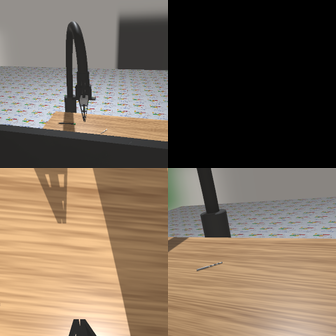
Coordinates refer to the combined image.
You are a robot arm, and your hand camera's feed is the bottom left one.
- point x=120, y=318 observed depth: 22.4 centimetres
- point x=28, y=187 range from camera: 19.6 centimetres
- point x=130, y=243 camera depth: 21.3 centimetres
